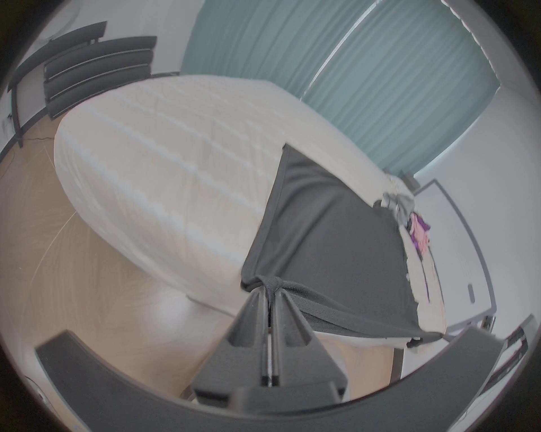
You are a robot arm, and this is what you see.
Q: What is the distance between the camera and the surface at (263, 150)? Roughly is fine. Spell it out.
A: thirty centimetres
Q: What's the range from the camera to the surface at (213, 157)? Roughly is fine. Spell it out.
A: twenty-two centimetres
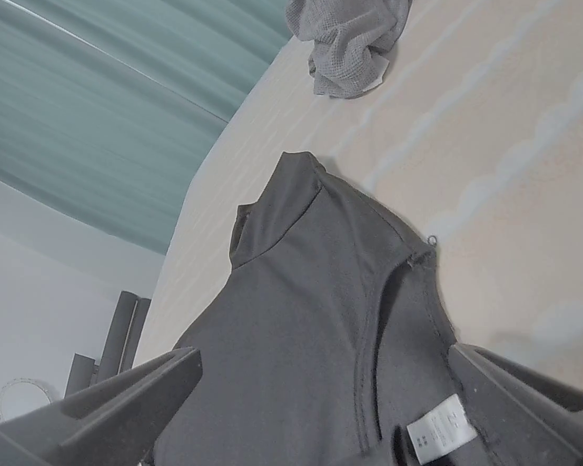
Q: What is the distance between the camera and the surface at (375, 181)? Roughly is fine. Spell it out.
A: twenty centimetres
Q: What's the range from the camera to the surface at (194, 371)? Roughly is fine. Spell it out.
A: nine centimetres
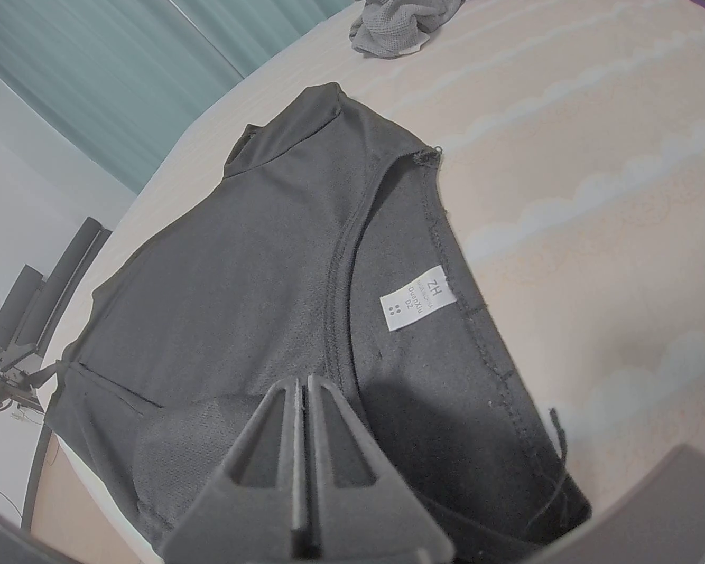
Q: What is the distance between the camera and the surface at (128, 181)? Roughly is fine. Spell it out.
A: one hundred ninety-four centimetres
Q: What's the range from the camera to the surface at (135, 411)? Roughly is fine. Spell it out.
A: sixteen centimetres
